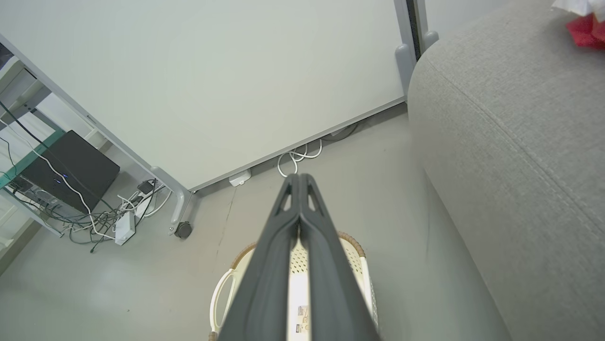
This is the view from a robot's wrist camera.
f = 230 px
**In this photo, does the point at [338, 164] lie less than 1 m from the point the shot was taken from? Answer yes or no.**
Yes

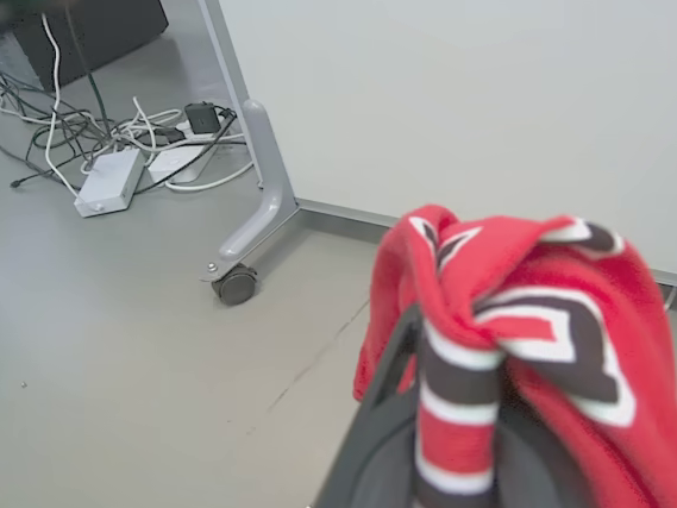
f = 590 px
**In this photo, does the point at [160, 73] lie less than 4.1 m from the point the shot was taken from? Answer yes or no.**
Yes

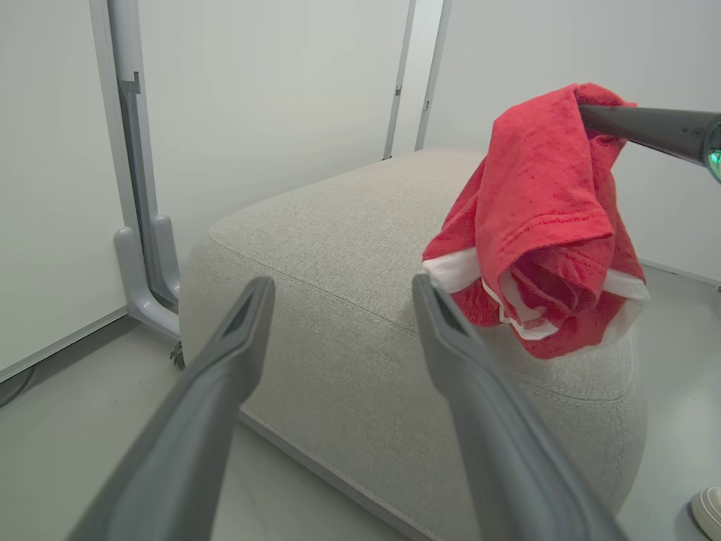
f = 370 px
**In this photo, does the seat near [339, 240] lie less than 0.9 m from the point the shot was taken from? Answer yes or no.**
Yes

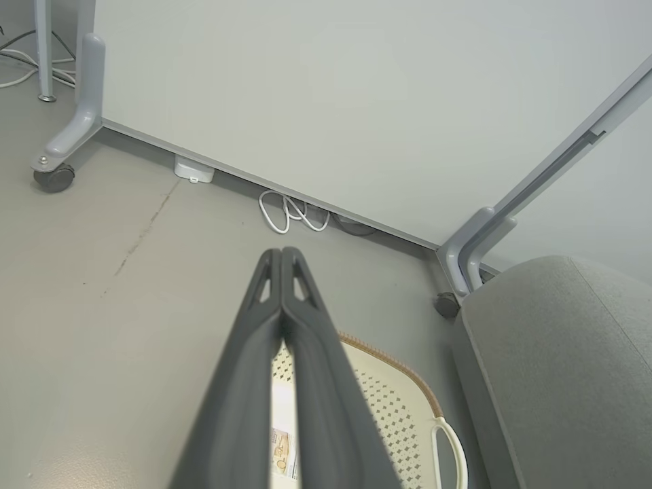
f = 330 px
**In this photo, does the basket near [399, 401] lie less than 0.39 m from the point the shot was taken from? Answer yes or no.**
No

